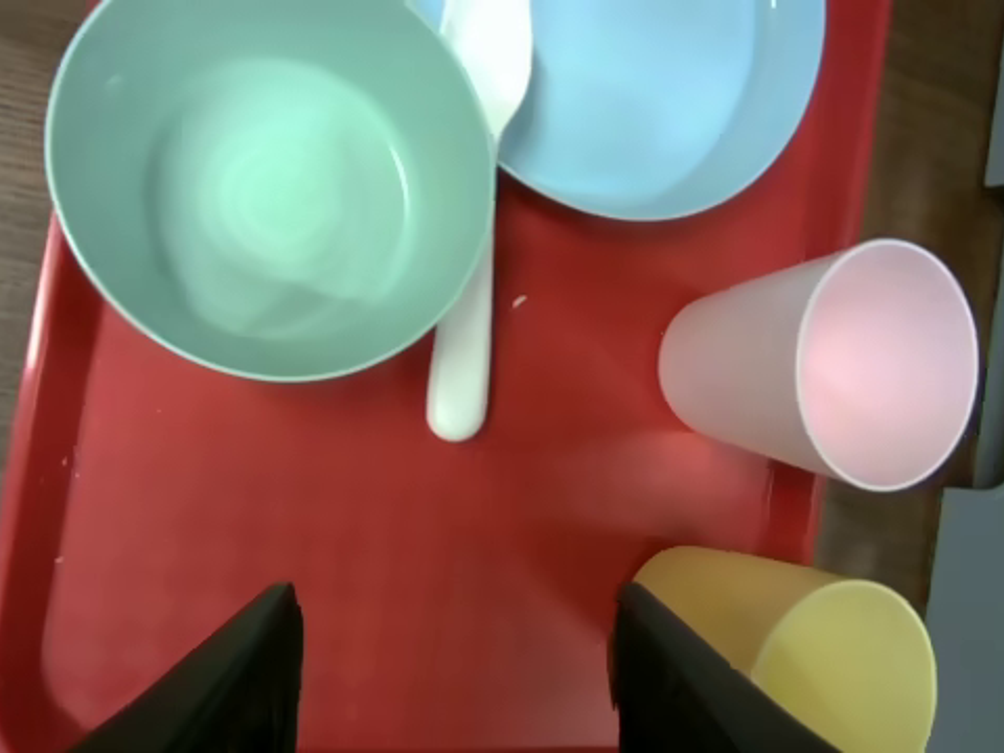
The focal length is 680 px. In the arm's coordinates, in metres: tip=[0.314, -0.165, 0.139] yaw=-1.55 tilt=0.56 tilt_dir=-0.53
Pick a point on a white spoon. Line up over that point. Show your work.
White spoon: at (496, 34)
Where the gripper would land: (326, 479)
Offset right in the image ~ 0.048 m
Offset up in the image ~ 0.147 m
Image right, in the arm's axes = (cos(yaw), sin(yaw)) = (cos(-1.55), sin(-1.55)) = (0.021, -1.000)
Image up, in the arm's axes = (-sin(yaw), cos(yaw)) = (1.000, 0.021)
Move = offset right * image right + offset up * image up = 0.048 * (0.021, -1.000) + 0.147 * (1.000, 0.021) = (0.148, -0.045) m
New position = tip + move = (0.314, -0.165) + (0.148, -0.045) = (0.462, -0.210) m
Distance to move = sqrt(0.148**2 + (-0.045)**2) = 0.155 m
Lined up before the move (within 0.02 m)? 0.155 >= 0.02, so no
